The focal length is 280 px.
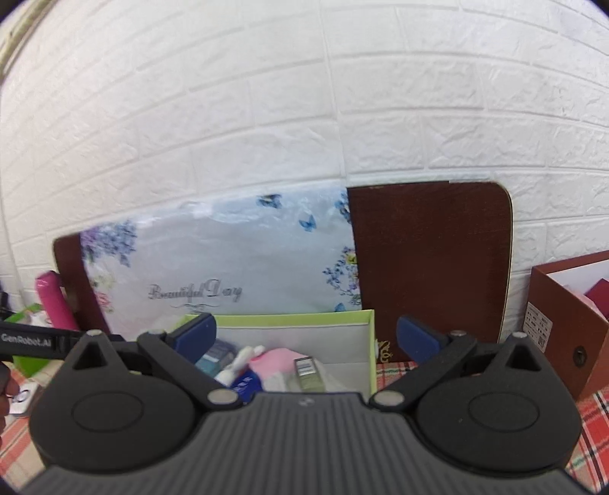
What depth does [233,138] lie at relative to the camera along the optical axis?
33.9cm

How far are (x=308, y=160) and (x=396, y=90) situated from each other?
0.140 m

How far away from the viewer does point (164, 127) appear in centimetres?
34.8

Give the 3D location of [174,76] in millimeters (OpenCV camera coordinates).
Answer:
(-191, -248, 323)

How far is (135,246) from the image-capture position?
1.255 feet

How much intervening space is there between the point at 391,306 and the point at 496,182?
0.679 ft

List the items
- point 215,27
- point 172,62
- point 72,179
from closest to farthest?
point 215,27, point 172,62, point 72,179

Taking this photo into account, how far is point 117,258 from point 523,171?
0.627 m

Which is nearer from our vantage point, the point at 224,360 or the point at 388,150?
the point at 388,150

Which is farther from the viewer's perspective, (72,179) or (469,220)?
(72,179)

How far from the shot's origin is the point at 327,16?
27.3cm

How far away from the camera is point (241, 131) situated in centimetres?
33.5

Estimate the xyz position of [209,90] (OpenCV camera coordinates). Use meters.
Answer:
(-0.130, -0.212, 0.324)

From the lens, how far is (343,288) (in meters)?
0.344

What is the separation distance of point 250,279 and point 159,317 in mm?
192

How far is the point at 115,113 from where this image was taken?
1.155 feet

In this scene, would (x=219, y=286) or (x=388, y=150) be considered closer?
(x=388, y=150)

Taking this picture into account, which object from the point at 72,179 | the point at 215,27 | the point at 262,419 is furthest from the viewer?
the point at 72,179

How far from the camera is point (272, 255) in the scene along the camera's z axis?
1.144ft

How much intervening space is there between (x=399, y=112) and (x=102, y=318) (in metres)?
0.627

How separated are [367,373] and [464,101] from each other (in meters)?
0.374

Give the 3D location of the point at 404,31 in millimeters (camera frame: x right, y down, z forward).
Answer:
(124, -273, 263)

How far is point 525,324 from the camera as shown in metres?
0.320
